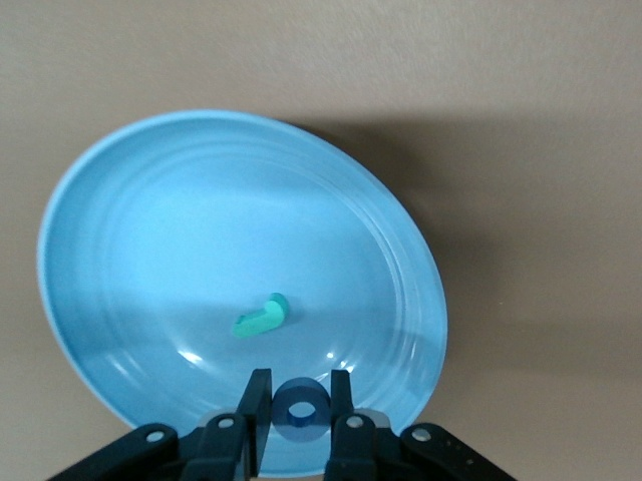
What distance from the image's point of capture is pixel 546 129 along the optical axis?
15.6 cm

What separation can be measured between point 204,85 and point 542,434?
9.78 inches

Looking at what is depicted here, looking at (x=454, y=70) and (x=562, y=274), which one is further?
(x=562, y=274)

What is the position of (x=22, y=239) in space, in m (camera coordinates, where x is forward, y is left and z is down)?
(0.214, 0.167, -0.003)

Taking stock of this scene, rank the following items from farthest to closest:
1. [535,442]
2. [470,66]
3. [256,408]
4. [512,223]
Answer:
1. [535,442]
2. [512,223]
3. [470,66]
4. [256,408]

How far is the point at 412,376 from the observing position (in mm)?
187

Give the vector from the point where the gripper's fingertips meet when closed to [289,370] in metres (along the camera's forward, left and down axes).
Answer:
(0.047, 0.009, 0.006)

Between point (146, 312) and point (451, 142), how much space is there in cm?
17.8

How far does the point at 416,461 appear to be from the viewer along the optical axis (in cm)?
10.3

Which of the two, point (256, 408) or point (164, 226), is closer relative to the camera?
point (256, 408)

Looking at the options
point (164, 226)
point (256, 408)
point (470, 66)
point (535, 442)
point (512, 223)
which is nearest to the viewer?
point (256, 408)

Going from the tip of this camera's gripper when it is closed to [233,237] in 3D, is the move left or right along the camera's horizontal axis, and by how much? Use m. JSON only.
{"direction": "left", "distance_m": 0.034}

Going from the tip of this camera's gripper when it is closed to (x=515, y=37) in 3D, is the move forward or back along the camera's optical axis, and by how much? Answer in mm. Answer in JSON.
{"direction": "back", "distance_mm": 19}

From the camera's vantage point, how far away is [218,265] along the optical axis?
0.643ft

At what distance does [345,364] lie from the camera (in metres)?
0.203

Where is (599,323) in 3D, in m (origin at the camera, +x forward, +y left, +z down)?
(0.183, -0.131, 0.037)

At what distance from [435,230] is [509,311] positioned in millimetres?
55

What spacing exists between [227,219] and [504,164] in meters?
0.126

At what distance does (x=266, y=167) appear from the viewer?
171 millimetres

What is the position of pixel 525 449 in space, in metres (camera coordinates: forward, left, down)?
(0.217, -0.113, 0.115)

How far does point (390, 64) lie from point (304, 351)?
14.3cm

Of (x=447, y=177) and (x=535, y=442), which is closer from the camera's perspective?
(x=447, y=177)

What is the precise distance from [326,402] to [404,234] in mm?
73

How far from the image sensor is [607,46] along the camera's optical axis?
0.143m

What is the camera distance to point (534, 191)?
0.543 ft

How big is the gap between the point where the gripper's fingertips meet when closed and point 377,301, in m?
0.055

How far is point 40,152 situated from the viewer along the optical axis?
7.57 inches
